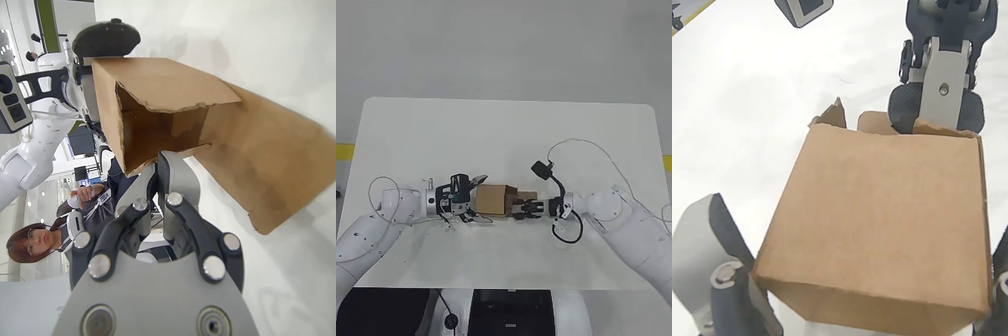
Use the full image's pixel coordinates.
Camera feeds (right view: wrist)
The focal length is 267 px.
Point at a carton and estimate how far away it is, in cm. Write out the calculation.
Location: (881, 216)
Edge pixels: (777, 206), (989, 239)
Span in the image = sqrt((989 - 777)^2 + (239 - 206)^2) = 215 px
Physical span: about 7.9 cm
Distance from the camera = focal length * physical span / span in the image = 267 * 7.9 / 215 = 9.8 cm
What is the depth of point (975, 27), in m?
0.14
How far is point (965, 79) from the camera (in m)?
0.16
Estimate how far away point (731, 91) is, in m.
0.29
